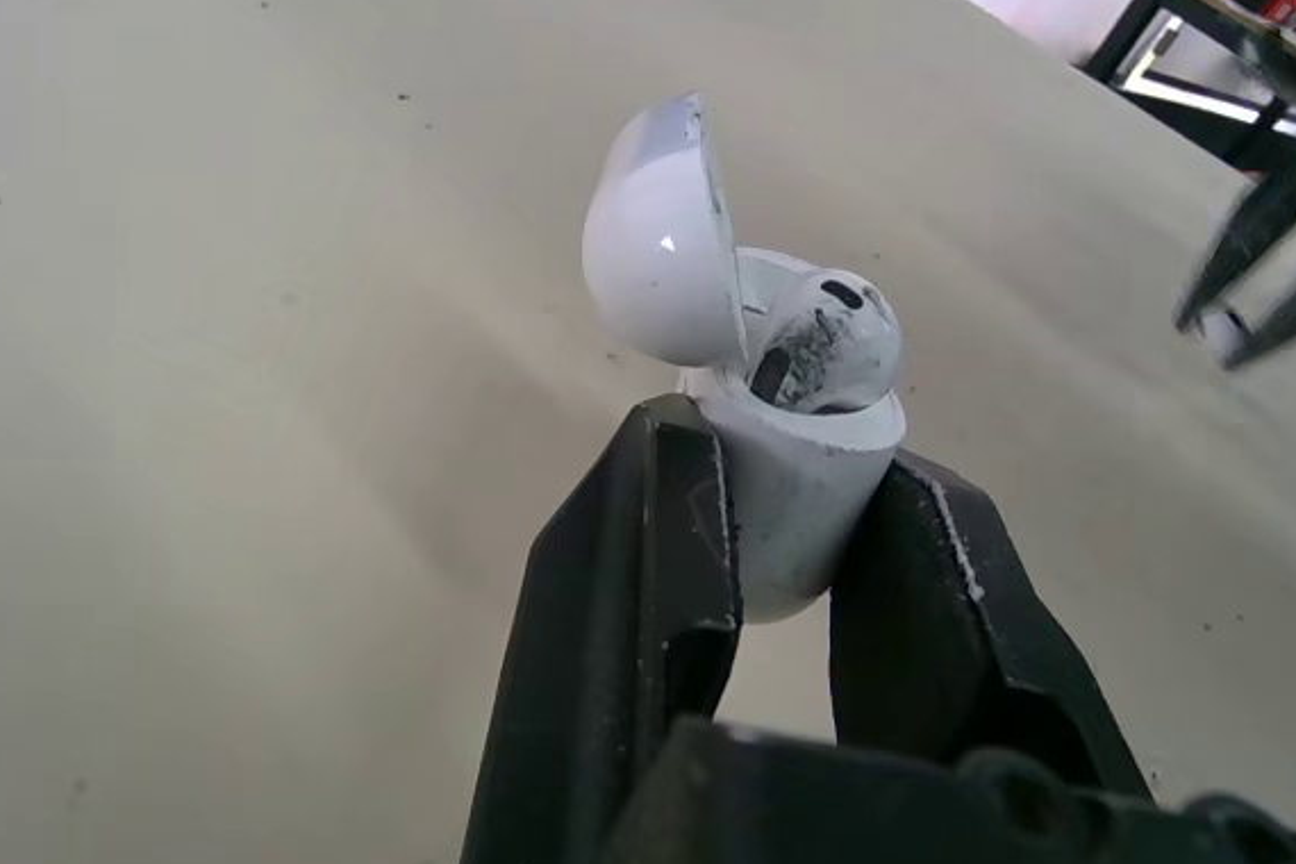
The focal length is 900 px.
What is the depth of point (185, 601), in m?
0.113
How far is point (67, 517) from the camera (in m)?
0.115
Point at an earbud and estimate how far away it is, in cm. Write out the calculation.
Position in the image: (826, 353)
Edge pixels: (820, 412), (834, 272)
Span in pixels = √((834 - 820)² + (412 - 272)²) = 141 px
Actual span ≈ 1.3 cm
Distance = focal length × actual span / span in pixels = 900 × 1.3 / 141 = 8.3 cm
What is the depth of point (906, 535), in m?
0.078
